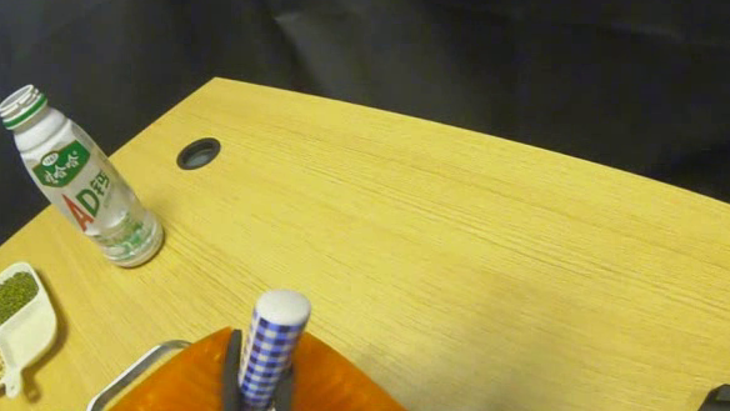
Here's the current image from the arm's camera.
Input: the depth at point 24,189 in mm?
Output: 495
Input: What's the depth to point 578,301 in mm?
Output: 246
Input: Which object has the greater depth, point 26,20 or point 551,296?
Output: point 26,20
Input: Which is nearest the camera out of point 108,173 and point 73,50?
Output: point 108,173
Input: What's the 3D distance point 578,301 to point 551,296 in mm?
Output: 20
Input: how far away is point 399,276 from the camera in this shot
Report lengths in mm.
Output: 297
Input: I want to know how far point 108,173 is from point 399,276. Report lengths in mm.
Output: 248
